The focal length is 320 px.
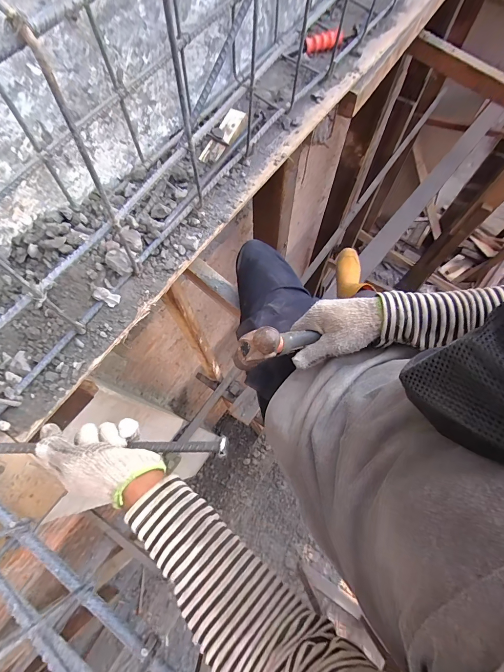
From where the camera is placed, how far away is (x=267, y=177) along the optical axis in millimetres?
618

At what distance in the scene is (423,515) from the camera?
0.669ft

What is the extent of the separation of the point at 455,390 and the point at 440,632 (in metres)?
0.13

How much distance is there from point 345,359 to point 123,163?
512mm

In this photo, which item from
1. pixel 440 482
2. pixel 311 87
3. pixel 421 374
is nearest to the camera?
pixel 440 482

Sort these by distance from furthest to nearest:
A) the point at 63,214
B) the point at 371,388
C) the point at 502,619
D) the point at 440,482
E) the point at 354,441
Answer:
the point at 63,214 > the point at 371,388 > the point at 354,441 > the point at 440,482 > the point at 502,619

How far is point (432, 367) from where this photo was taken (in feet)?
0.79

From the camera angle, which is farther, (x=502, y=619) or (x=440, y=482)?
(x=440, y=482)

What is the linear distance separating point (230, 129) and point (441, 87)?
2014 millimetres

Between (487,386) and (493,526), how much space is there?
0.08 m

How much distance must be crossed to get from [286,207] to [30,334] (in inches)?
30.35

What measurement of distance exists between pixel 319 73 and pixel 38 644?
1.02 metres

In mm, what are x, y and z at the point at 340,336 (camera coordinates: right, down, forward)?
(116, 0, 415)

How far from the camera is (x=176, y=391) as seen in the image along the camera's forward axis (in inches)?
62.33

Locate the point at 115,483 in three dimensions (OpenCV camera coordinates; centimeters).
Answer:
(-13.8, 14.9, 32.2)

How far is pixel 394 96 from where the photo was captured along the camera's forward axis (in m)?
1.66

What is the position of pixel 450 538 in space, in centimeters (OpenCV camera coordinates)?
(11.3, 11.6, 18.2)

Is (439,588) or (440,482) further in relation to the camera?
(440,482)

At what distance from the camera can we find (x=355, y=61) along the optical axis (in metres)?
0.73

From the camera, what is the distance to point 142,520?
31.5 centimetres

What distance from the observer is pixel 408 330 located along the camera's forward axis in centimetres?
40.7

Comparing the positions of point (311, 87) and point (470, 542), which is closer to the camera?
point (470, 542)

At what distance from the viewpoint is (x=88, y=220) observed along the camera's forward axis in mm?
513
